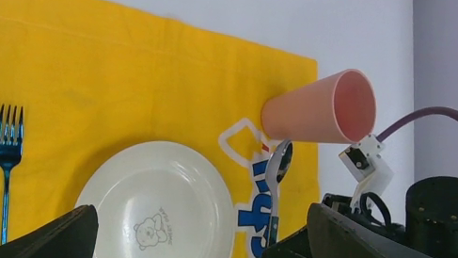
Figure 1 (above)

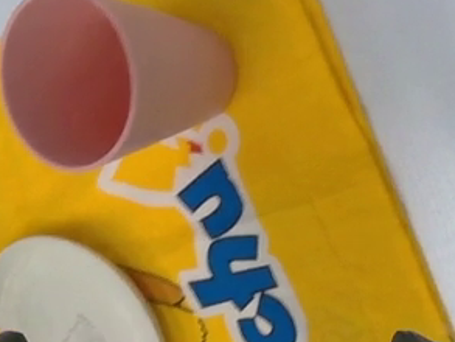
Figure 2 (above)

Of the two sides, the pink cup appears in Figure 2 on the left.
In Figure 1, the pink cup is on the right.
